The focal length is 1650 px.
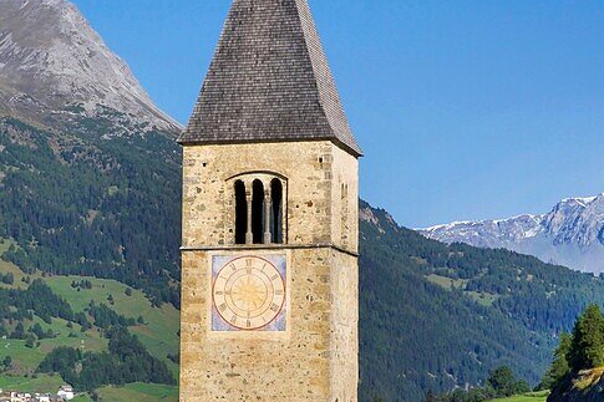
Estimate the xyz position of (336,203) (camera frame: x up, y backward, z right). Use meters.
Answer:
(-0.08, -53.62, 1.13)

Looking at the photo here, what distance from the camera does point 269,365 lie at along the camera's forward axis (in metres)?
52.0

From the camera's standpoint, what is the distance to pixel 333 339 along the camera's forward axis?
51764mm

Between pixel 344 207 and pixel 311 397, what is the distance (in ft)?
23.8

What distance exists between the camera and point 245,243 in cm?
5267

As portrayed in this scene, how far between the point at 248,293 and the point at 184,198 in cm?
372

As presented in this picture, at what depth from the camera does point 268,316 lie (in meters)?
52.0

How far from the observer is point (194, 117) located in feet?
176

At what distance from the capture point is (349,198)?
56.4 meters

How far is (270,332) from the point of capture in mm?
51989

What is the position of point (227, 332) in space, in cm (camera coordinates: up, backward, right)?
(-420, -5221, -238)

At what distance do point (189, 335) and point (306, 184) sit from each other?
6.08 metres

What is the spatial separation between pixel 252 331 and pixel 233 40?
10.0m

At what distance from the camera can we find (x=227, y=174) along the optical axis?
5295 cm

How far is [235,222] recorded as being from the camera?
174 ft

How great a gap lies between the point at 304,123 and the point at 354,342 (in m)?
7.87

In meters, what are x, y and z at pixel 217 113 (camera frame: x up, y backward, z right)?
(2.84, -53.54, -2.76)

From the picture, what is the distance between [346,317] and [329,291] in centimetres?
292
